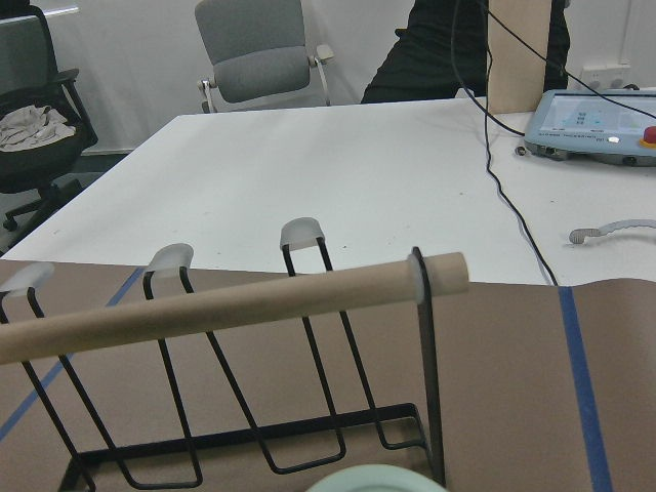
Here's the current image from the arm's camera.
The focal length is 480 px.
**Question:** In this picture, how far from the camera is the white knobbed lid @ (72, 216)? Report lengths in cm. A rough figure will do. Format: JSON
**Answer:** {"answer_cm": null}

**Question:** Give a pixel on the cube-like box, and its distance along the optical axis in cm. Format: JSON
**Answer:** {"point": null, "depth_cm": null}

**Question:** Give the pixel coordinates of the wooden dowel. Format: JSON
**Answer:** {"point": [226, 306]}

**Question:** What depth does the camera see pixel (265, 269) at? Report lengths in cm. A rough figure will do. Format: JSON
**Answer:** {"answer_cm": 63}

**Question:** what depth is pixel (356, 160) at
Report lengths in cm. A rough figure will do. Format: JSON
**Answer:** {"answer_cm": 85}

